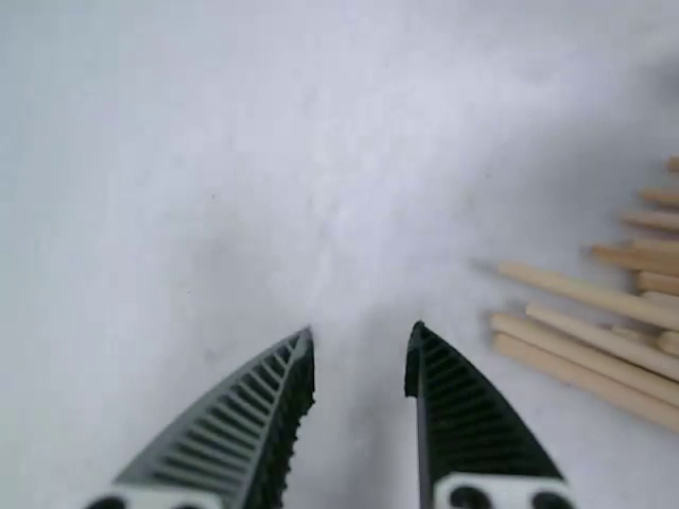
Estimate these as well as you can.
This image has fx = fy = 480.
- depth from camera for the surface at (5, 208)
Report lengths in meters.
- 0.241m
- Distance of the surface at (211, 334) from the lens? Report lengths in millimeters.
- 175mm
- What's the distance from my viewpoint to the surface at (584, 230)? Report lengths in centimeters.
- 14.5cm
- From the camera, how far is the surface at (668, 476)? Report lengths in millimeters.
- 118mm
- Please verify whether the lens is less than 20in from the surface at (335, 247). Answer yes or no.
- yes
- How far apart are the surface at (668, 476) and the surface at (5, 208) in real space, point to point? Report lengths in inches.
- 11.4in
